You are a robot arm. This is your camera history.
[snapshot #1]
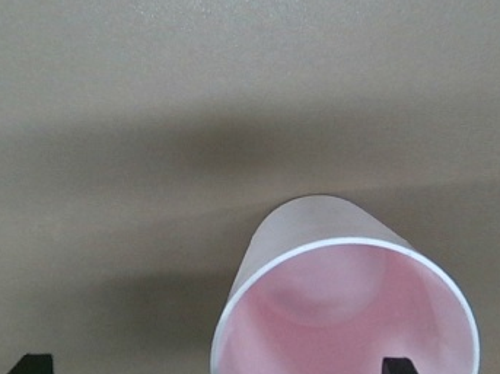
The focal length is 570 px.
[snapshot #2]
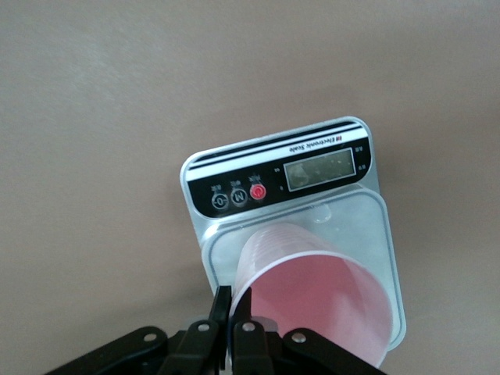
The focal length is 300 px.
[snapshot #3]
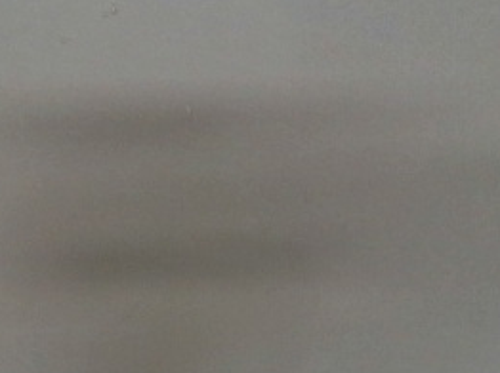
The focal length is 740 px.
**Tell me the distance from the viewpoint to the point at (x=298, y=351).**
Somewhere near 61.3cm.

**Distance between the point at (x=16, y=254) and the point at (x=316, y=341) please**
That's roughly 25.4cm.

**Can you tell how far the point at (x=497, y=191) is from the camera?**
Somewhere near 58.1cm.

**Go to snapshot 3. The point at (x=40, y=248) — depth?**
About 56.8cm.

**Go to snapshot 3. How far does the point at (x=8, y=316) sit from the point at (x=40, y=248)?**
Somewhere around 6.9cm.

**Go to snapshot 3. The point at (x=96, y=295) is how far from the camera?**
58.4cm or so.

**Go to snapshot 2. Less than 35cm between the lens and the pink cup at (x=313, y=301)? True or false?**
true

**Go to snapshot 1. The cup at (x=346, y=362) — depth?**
The cup at (x=346, y=362) sits about 21.4cm away.

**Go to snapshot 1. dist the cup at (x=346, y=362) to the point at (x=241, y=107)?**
Around 10.6cm, point to point.

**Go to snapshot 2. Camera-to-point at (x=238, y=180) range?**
Looks like 21.8cm.

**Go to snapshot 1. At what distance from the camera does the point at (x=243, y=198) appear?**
Roughly 23.2cm.

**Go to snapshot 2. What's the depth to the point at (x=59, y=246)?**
It's roughly 23.6cm from the lens.

